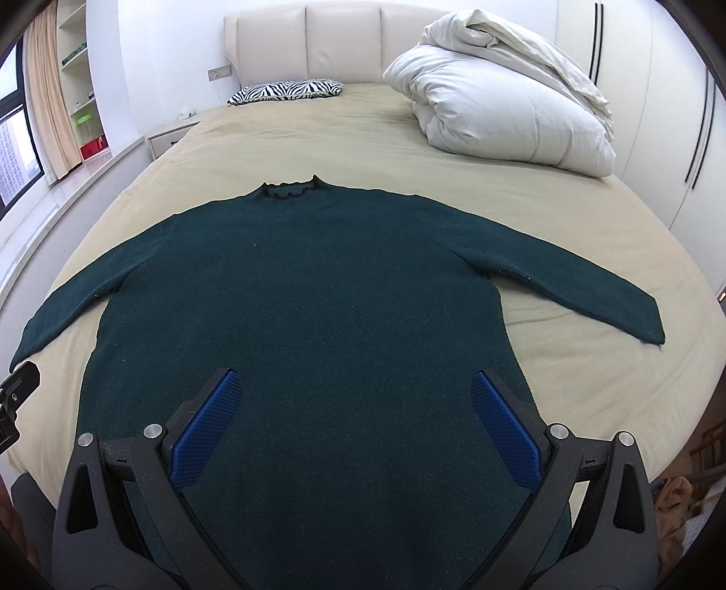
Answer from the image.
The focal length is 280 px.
Point to the dark green sweater, then give the depth in cm. (Use "none" if it's out of view.)
column 318, row 295, 26.9 cm

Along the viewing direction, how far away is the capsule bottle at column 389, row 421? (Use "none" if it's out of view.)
none

Can you tell me which is farther away, the bulky white duvet or the spot at column 200, row 212? (Use "none" if it's out of view.)
The bulky white duvet

Locate a small collar with one point. (Use "none" if it's out of view.)
column 290, row 189

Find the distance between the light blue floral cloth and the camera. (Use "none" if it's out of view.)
none

Point to the bed, then give the depth in cm. (Use "none" if it's out of view.)
column 567, row 218, 41.0 cm

